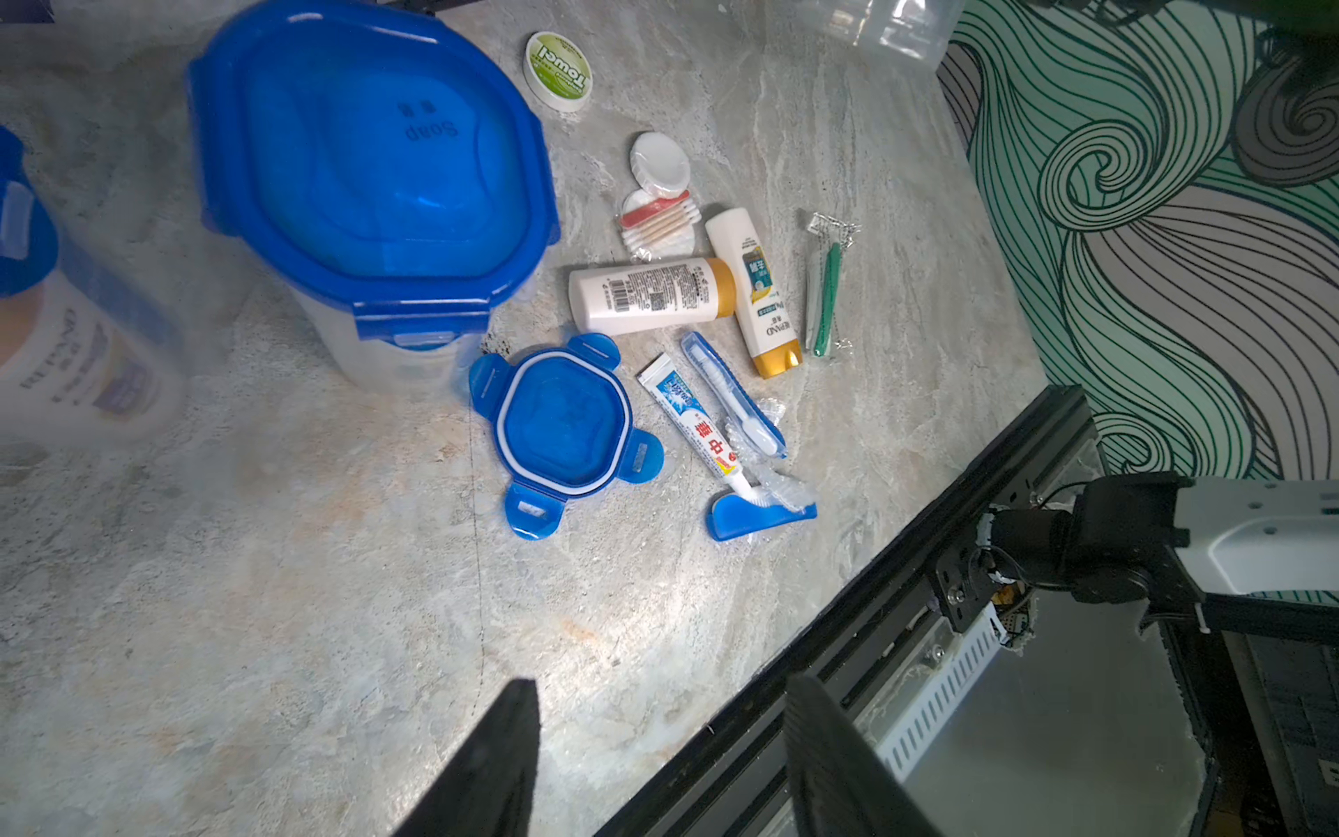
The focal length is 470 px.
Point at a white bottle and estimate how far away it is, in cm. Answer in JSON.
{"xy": [657, 294], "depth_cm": 31.4}
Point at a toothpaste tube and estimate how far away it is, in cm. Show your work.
Location: (662, 379)
Opposite edges: (651, 364), (760, 504)
Span in the image = √((760 − 651)² + (504 − 364)²) = 177 px
Real span ≈ 12.4 cm
Distance from the camera = focal length × real span ÷ span in the image = 470 × 12.4 ÷ 177 = 32.9 cm
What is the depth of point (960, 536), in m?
0.441
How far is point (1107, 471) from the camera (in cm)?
63.0
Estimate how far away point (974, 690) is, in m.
0.429
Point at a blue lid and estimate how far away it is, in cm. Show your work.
Location: (374, 155)
Opposite edges: (284, 274), (459, 36)
Span in the image = √((459 − 284)² + (274 − 36)²) = 295 px
Real span ≈ 8.4 cm
Distance from the camera = focal length × real span ÷ span in the image = 470 × 8.4 ÷ 295 = 13.4 cm
